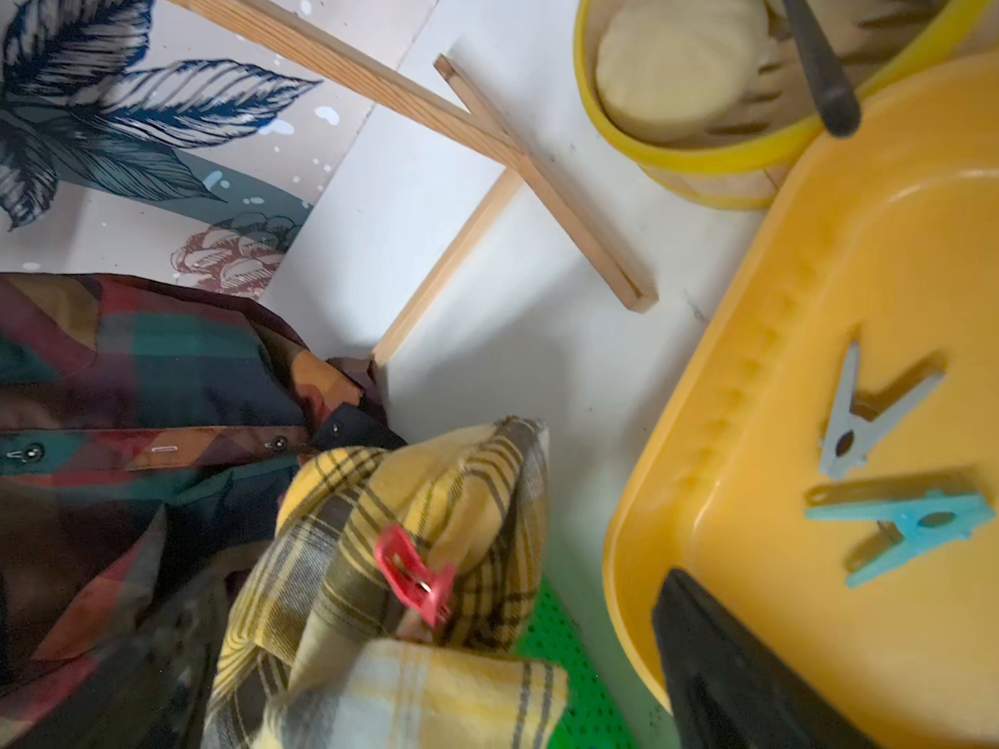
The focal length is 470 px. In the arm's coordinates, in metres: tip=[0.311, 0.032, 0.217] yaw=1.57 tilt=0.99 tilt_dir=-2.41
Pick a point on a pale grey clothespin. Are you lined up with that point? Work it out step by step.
Pale grey clothespin: at (861, 441)
Going straight down, the gripper lands at: (732, 500)
Gap right in the image ≈ 0.053 m
Gap up in the image ≈ 0.027 m
Image right, in the arm's axes = (cos(yaw), sin(yaw)) = (cos(1.57), sin(1.57)) = (0.001, 1.000)
Image up, in the arm's axes = (-sin(yaw), cos(yaw)) = (-1.000, 0.001)
Move = gap right * image right + gap up * image up = 0.053 * (0.001, 1.000) + 0.027 * (-1.000, 0.001) = (-0.027, 0.053) m
New position = tip + move = (0.311, 0.032) + (-0.027, 0.053) = (0.284, 0.085) m
Length of the move = sqrt((-0.027)^2 + 0.053^2) = 0.059 m
Lined up (within 0.02 m)? 0.059 >= 0.02, so no
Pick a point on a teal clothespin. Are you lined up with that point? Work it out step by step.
Teal clothespin: at (904, 523)
Going straight down, the gripper lands at: (732, 500)
Gap right in the image ≈ 0.062 m
Gap up in the image ≈ -0.002 m
Image right, in the arm's axes = (cos(yaw), sin(yaw)) = (cos(1.57), sin(1.57)) = (0.001, 1.000)
Image up, in the arm's axes = (-sin(yaw), cos(yaw)) = (-1.000, 0.001)
Move = gap right * image right + gap up * image up = 0.062 * (0.001, 1.000) + (-0.002) * (-1.000, 0.001) = (0.002, 0.062) m
New position = tip + move = (0.311, 0.032) + (0.002, 0.062) = (0.313, 0.094) m
Length of the move = sqrt(0.002^2 + 0.062^2) = 0.062 m
Lined up (within 0.02 m)? 0.062 >= 0.02, so no
